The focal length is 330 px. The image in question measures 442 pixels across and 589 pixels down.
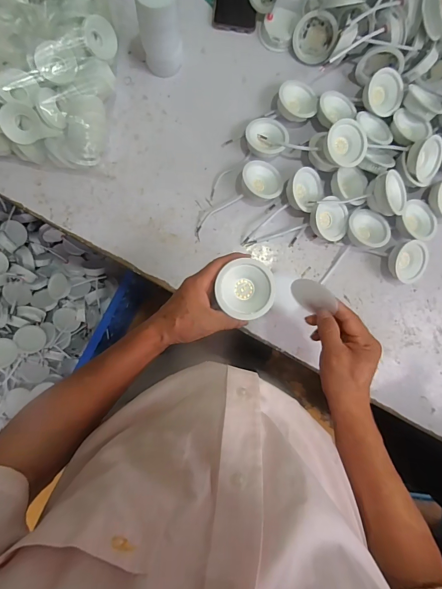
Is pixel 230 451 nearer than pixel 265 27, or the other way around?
pixel 230 451

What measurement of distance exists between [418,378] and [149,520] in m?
0.520

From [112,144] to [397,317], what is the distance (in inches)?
22.57

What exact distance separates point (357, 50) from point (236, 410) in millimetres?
624

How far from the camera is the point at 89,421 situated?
366 millimetres

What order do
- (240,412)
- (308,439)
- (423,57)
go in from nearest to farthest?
(240,412) → (308,439) → (423,57)

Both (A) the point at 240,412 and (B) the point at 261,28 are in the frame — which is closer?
(A) the point at 240,412

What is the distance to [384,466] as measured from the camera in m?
0.361

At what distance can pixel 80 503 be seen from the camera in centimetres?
23.8

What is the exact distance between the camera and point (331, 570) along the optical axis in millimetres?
224

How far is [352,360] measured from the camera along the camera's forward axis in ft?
1.179

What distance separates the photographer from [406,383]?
1.882 feet

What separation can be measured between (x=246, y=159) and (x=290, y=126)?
3.92 inches

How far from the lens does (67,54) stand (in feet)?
1.600

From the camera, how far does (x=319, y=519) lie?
25.0cm

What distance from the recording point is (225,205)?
567 millimetres

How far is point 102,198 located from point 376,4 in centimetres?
53.7

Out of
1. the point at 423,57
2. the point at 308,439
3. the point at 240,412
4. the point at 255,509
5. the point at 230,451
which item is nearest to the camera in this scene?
the point at 255,509

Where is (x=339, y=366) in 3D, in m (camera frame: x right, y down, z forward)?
(0.126, 0.076, 0.356)

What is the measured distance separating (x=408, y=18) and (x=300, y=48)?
164 mm

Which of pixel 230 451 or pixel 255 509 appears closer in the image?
pixel 255 509

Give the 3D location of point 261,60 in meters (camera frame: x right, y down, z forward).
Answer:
(0.070, -0.408, 0.557)

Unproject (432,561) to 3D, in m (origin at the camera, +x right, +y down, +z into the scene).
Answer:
(0.203, 0.255, 0.334)
